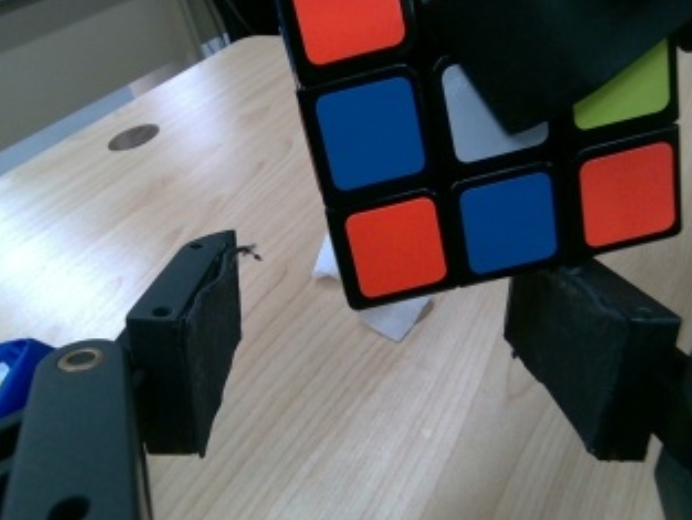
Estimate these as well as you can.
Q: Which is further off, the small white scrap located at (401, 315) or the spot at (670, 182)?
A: small white scrap located at (401, 315)
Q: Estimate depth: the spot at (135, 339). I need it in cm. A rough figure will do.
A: 7
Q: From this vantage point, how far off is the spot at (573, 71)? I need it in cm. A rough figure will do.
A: 6
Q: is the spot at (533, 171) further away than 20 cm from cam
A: no
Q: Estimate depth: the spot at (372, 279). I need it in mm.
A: 93
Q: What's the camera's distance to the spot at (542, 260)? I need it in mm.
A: 80
